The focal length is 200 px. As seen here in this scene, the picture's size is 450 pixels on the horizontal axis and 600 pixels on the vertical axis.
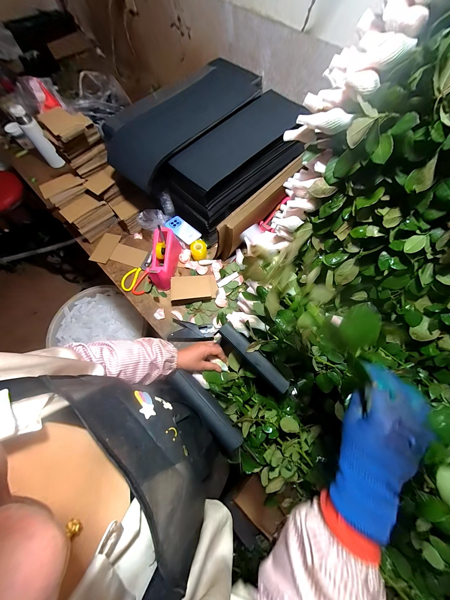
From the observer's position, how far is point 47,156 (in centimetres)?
94.4

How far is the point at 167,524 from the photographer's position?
20.3cm

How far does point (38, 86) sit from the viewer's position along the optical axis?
812 millimetres

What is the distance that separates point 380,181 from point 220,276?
1.658 feet

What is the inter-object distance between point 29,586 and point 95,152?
95.6 centimetres

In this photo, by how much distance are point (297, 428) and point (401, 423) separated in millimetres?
281

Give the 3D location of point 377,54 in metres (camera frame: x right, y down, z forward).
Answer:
(0.252, -0.406, 0.323)

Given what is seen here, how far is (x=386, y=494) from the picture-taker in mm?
225

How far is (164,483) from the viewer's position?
0.749ft

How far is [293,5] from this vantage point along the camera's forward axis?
629mm

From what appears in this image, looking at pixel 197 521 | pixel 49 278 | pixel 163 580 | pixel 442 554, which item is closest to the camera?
pixel 163 580

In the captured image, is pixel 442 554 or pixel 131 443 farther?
pixel 442 554

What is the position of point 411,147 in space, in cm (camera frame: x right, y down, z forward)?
(32.2, -26.4, 33.8)

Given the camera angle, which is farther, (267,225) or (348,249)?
(267,225)

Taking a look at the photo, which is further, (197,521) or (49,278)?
(49,278)

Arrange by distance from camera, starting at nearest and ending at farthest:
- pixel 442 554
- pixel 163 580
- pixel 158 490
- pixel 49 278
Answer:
pixel 163 580, pixel 158 490, pixel 442 554, pixel 49 278

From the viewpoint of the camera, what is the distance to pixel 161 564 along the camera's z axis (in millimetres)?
178

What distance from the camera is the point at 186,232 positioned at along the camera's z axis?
76.7 centimetres

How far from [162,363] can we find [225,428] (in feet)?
0.683

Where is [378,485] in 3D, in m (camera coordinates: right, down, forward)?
(0.178, 0.215, 0.226)

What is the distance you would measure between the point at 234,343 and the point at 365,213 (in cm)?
41.7

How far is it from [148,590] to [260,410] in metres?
0.372

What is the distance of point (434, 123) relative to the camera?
0.316m
